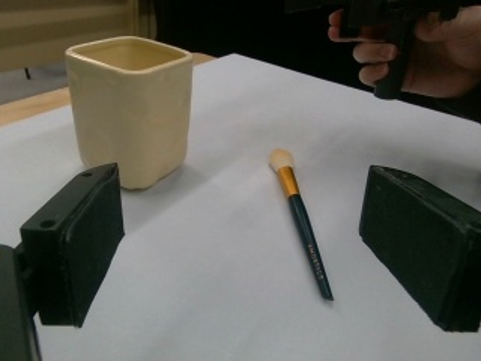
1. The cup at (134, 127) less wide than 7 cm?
no
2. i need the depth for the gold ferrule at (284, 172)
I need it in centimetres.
The range from the camera to the gold ferrule at (284, 172) is 32.6 cm.
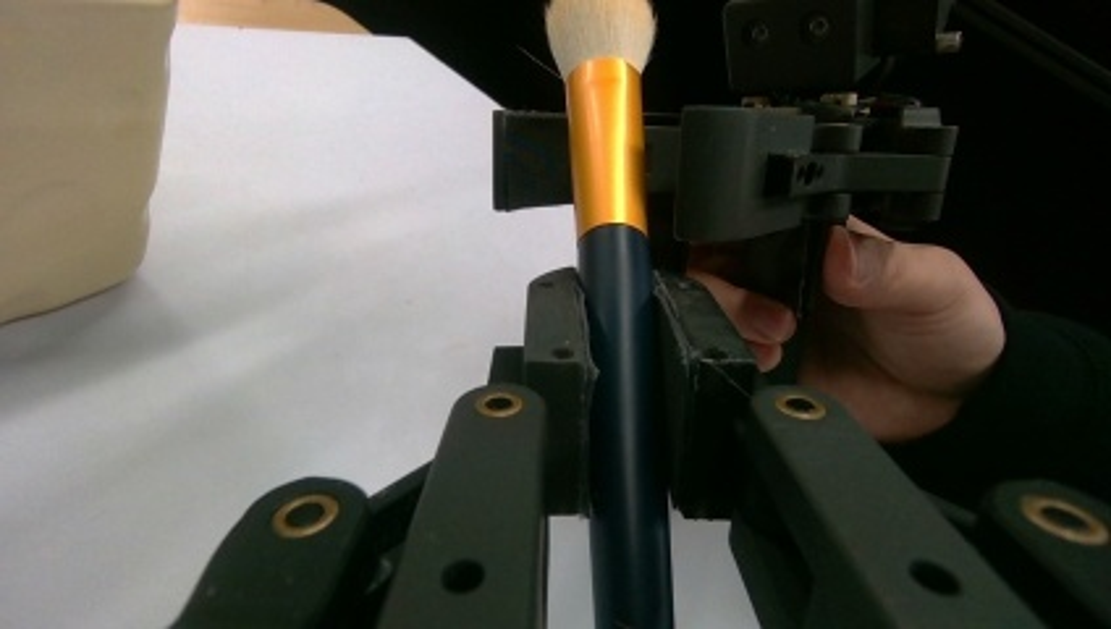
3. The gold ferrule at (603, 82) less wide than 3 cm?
yes
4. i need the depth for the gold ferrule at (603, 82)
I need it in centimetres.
The range from the camera to the gold ferrule at (603, 82) is 10.9 cm.
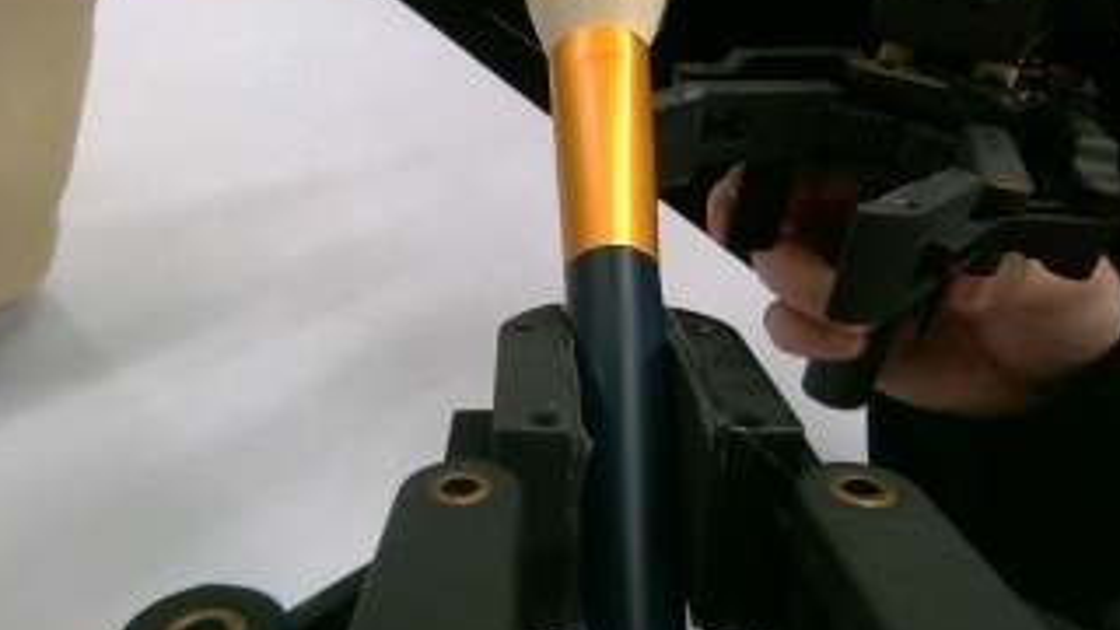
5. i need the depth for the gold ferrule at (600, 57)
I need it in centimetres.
The range from the camera to the gold ferrule at (600, 57) is 10.9 cm.
